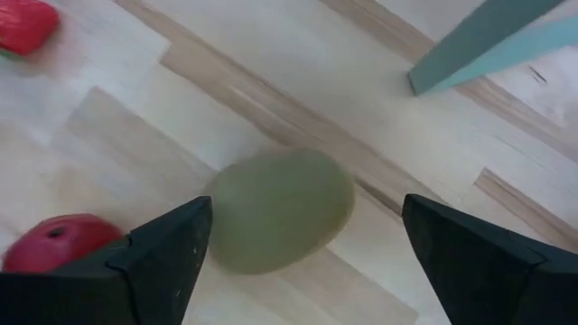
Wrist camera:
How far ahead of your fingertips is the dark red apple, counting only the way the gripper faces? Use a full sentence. In the gripper's forward direction, the gap from the tips to the dark red apple measures 0.008 m.
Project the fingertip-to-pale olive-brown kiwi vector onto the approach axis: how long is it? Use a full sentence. Depth-wise, along the approach, the pale olive-brown kiwi lies in front of the fingers by 0.019 m.
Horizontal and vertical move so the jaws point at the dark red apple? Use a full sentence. The alignment correction needed for the dark red apple in the tool frame is 0.101 m to the left and 0.017 m down.
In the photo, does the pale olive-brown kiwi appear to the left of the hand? Yes.
